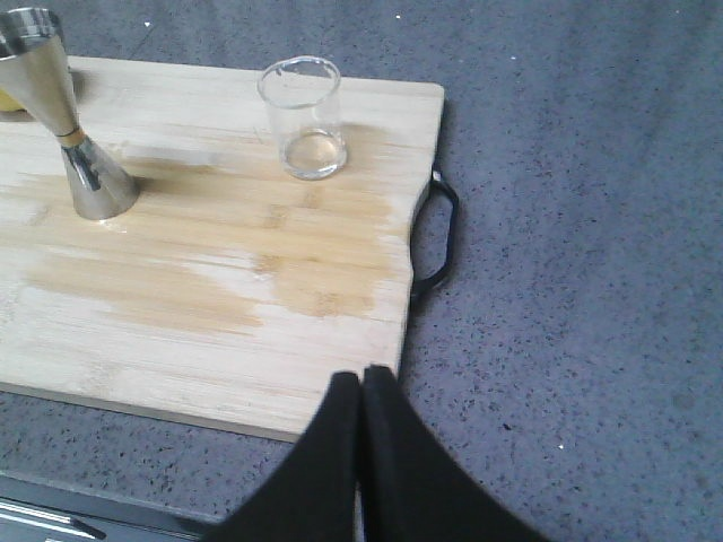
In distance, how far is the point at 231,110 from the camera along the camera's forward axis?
1.340 feet

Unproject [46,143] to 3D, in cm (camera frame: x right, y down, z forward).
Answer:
(-22.4, -8.1, 39.3)

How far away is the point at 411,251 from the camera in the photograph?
1.108ft

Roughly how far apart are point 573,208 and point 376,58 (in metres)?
0.217

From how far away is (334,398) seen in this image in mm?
98

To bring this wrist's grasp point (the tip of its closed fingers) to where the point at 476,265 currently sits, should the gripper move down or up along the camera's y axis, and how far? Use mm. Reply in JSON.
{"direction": "up", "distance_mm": 28}

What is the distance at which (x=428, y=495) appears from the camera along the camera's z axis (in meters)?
0.070

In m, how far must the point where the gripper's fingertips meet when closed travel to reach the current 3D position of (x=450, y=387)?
0.174

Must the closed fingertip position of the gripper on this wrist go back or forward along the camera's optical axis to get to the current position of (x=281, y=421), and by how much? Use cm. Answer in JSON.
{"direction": "forward", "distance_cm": 14.1}

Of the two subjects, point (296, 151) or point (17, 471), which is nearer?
point (17, 471)

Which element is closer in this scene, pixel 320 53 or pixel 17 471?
pixel 17 471

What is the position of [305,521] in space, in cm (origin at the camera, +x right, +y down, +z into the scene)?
(-0.7, 3.1, 6.5)

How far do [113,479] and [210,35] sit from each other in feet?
1.278

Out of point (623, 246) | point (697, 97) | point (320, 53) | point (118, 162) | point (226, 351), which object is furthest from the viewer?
point (320, 53)

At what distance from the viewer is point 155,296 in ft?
1.013

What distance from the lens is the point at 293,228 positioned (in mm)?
335

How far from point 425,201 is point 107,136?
23.0 cm

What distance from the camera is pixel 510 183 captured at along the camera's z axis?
1.219 ft

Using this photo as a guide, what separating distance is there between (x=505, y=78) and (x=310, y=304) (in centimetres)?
26.4

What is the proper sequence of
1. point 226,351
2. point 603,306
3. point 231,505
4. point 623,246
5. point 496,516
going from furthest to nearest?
point 623,246
point 603,306
point 226,351
point 231,505
point 496,516

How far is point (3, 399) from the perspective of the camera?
0.289 m

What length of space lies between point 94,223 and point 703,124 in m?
0.419

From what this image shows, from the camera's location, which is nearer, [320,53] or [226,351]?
[226,351]

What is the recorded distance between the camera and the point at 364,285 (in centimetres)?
30.5

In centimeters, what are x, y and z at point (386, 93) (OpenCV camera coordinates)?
(1.6, -12.4, 41.2)

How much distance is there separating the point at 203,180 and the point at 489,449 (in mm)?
241

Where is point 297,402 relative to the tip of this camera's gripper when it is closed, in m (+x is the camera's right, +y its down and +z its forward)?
(-0.033, 0.037, 0.147)
